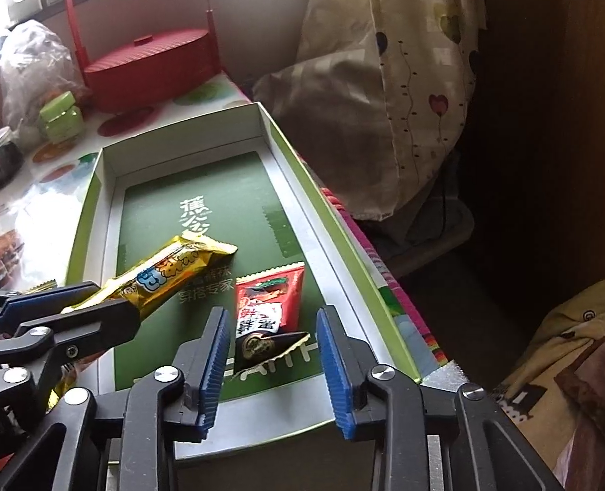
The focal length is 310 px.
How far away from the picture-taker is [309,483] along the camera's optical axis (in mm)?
100

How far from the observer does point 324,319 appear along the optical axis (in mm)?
109

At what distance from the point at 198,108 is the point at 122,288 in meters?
0.280

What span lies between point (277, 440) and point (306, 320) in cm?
6.8

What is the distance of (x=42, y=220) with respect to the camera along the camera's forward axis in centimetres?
20.8

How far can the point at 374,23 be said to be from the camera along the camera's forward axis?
1.340 feet

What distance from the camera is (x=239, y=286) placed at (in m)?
0.160

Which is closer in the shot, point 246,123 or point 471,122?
point 246,123

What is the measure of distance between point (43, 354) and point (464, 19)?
61.9cm

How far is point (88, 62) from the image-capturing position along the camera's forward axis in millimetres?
345

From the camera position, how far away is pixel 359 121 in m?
0.502

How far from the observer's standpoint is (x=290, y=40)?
573mm

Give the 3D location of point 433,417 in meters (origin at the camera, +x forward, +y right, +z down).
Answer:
(0.067, 0.036, 0.046)

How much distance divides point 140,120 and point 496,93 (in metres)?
0.704

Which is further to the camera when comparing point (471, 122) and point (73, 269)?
point (471, 122)

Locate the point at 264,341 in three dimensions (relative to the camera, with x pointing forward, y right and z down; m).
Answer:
(0.117, -0.014, 0.038)

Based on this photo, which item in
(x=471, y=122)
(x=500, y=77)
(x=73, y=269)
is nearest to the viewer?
(x=73, y=269)

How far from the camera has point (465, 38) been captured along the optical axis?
378mm

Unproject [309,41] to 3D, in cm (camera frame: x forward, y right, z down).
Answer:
(54.4, 2.6, -42.8)

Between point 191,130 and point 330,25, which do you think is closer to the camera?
point 191,130

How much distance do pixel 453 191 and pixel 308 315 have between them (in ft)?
1.889

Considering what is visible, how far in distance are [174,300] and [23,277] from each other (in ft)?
0.489

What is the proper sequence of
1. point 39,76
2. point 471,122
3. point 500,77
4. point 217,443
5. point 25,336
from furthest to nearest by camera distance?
point 471,122, point 500,77, point 39,76, point 217,443, point 25,336
